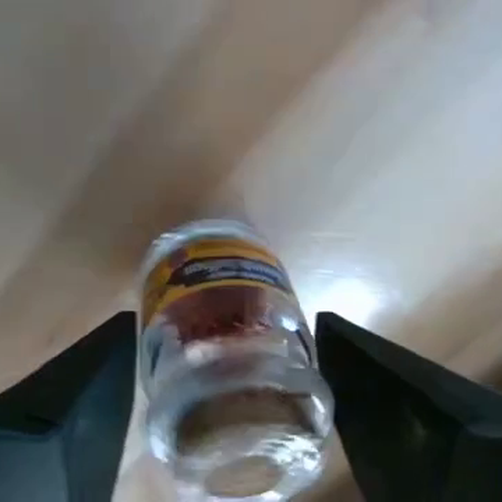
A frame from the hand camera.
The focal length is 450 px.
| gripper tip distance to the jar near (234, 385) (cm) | 3 |
